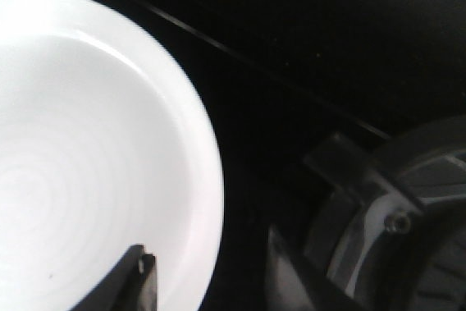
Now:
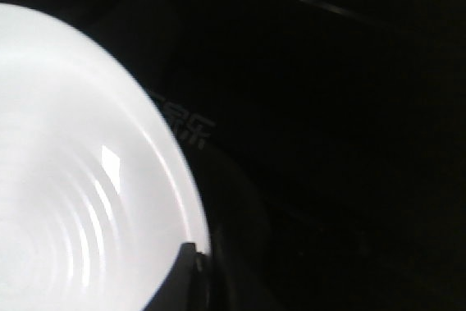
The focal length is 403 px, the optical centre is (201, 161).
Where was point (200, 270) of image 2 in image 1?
on the gripper
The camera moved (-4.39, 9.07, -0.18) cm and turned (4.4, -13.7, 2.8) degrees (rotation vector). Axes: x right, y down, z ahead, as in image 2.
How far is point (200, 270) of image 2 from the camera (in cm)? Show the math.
Same point in image 1: it moves with the camera, so can't triangulate
Depth by eye ≈ 9.4 cm
